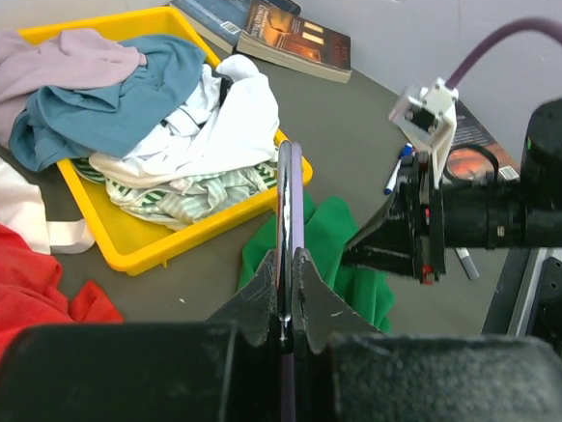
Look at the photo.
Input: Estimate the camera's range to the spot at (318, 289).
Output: 101 mm
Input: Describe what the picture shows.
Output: A wrist camera view shows a black gripper over a dark grey surface with a yellow bin full of folded or crumpled cloths, loose red, white and green fabric, some books and pens, and another black robot gripper on the right.
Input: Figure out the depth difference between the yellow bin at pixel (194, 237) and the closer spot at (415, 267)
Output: 54 mm
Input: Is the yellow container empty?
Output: No, it has cloths in it.
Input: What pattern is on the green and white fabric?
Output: It has stripes.
